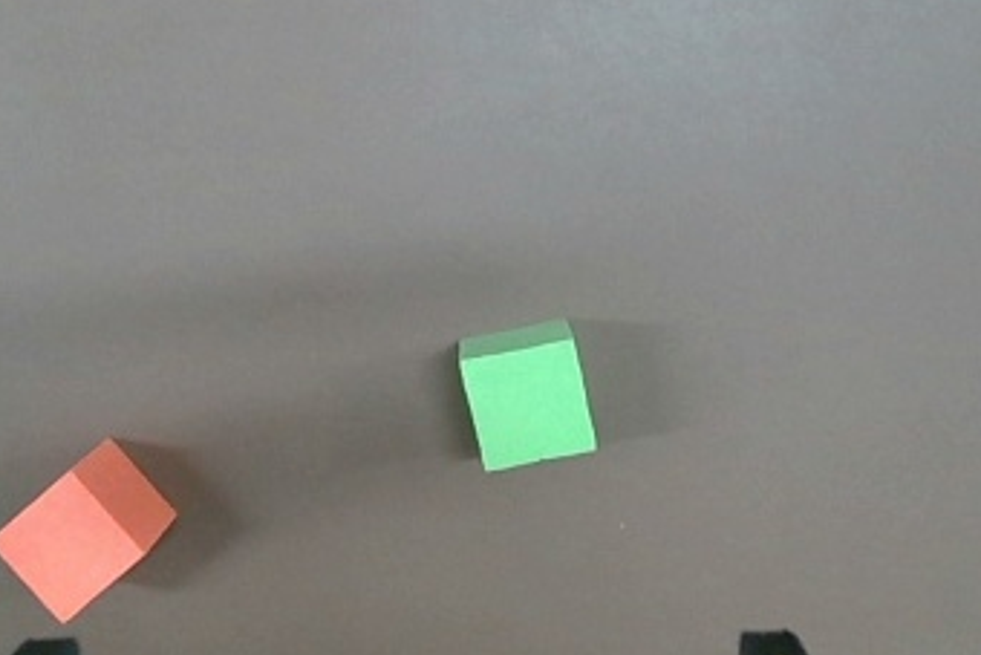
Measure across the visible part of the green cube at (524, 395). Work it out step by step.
Real span ≈ 5.8 cm
Edges: (471, 407), (584, 383)
Apparent span = √((584 - 471)² + (407 - 383)²) = 116 px
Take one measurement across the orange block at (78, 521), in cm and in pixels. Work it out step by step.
Real span ≈ 5.8 cm
Edges: (49, 487), (122, 573)
Apparent span = √((122 - 49)² + (573 - 487)²) = 113 px
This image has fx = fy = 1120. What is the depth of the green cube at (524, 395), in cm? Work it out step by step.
Distance from the camera = focal length × real span / apparent span = 1120 × 5.8 / 116 = 56.0 cm
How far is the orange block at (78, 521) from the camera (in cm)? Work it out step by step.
Distance from the camera = focal length × real span / apparent span = 1120 × 5.8 / 113 = 57.5 cm
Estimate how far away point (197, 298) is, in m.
0.62
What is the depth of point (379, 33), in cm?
60.2
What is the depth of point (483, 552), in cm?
63.6
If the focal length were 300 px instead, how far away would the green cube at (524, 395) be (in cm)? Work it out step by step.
Distance from the camera = focal length × real span / apparent span = 300 × 5.8 / 116 = 15.0 cm
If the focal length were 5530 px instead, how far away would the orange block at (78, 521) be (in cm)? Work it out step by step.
Distance from the camera = focal length × real span / apparent span = 5530 × 5.8 / 113 = 283.8 cm
